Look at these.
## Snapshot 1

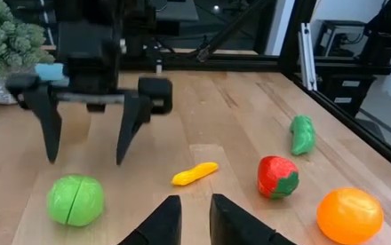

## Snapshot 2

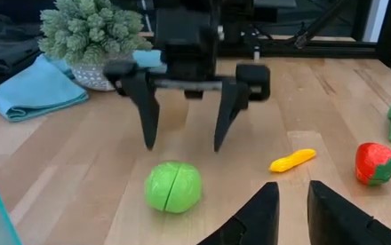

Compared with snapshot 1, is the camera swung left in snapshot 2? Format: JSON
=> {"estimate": "yes"}
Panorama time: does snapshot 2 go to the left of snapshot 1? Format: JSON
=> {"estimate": "yes"}
